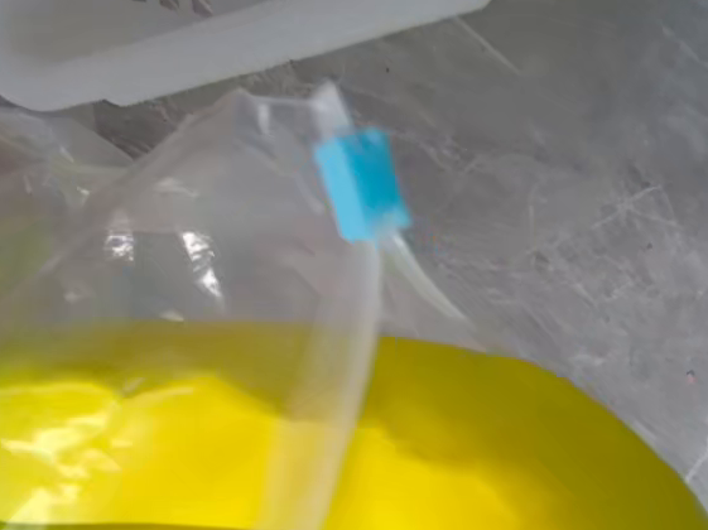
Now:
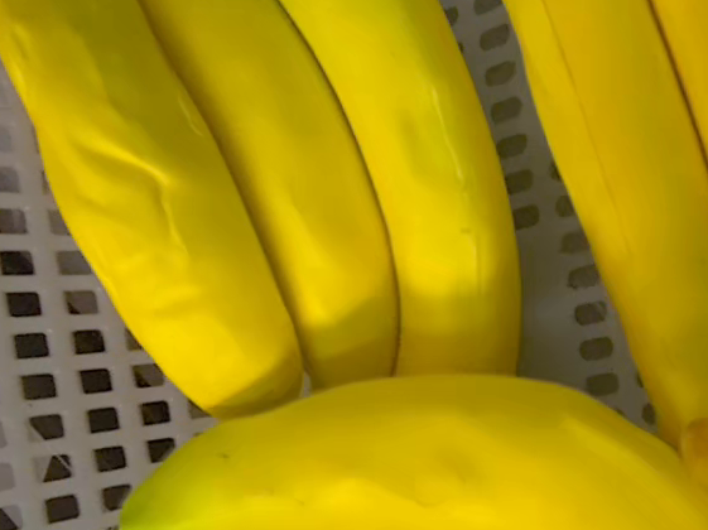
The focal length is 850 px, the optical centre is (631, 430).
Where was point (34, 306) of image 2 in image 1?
out of view
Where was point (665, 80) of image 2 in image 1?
out of view
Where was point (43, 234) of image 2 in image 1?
out of view
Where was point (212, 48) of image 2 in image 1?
out of view
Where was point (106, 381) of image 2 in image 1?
out of view
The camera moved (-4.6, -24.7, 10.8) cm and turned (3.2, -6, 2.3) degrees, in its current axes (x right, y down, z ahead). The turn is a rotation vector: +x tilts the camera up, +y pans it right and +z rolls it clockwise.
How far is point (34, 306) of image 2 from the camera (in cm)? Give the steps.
Same point in image 1: out of view, so can't triangulate
Depth by eye: about 23.5 cm
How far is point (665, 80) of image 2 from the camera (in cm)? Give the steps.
Same point in image 1: out of view, so can't triangulate
Depth by eye: about 19.4 cm
